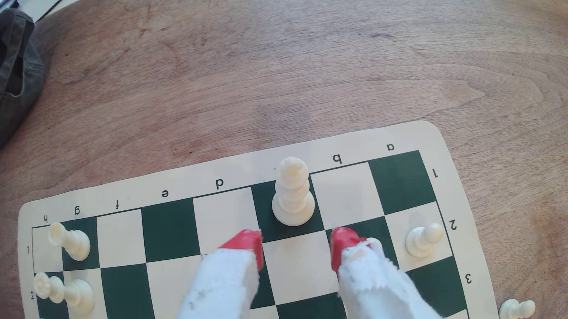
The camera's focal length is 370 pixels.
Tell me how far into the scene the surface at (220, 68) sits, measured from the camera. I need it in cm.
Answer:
Close to 26.5 cm.
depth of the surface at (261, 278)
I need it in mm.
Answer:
199 mm or so.
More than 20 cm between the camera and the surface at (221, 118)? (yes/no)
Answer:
Yes.
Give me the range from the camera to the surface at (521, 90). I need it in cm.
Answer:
Roughly 26.1 cm.
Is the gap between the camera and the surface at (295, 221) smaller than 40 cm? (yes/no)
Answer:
Yes.
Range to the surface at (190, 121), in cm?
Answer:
I'd estimate 24.5 cm.
